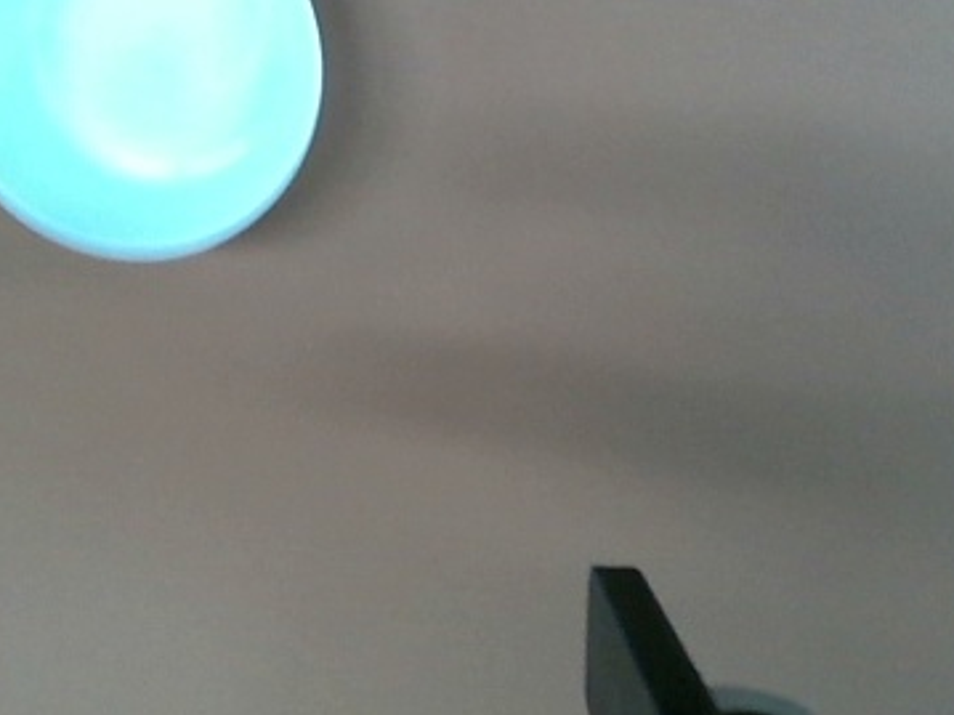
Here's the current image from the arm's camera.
### how far is the hand from the blue bowl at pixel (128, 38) at the finger tips
Report lengths in millimeters. Just the number.
234

